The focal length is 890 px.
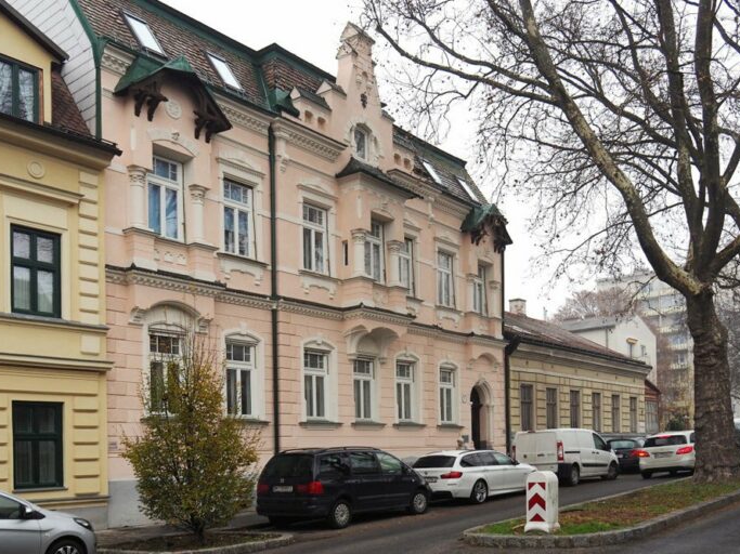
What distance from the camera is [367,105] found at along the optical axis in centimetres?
2681

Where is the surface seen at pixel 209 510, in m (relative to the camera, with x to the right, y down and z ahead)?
(-2.66, 3.87, 14.73)

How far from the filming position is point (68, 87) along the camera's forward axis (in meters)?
19.6

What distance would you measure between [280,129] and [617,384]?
26.8 meters

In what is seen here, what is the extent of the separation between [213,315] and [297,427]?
4.06 metres

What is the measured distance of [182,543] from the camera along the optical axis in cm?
1492

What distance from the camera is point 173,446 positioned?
14.8 m

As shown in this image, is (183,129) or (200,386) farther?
(183,129)

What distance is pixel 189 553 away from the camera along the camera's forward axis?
45.2ft

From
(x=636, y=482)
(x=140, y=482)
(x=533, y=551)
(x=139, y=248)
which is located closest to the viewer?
(x=533, y=551)

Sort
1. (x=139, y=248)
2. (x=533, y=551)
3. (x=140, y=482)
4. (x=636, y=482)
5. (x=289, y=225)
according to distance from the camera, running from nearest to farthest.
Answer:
(x=533, y=551) → (x=140, y=482) → (x=139, y=248) → (x=289, y=225) → (x=636, y=482)

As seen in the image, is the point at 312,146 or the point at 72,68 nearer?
the point at 72,68

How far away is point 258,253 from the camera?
22.5m

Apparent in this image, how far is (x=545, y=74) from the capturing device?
18551mm

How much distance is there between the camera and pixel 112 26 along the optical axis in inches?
794

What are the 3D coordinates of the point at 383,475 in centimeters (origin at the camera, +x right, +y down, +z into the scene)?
(28, 427, 1906)

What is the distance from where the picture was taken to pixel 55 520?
12.7 metres

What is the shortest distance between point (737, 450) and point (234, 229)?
12981 mm

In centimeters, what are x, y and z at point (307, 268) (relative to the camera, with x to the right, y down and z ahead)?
(-170, -22, 2405)

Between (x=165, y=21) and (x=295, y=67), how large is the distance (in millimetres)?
4343

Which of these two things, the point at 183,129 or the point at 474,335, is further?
the point at 474,335

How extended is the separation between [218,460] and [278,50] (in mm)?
14008

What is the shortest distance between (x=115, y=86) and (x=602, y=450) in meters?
19.7
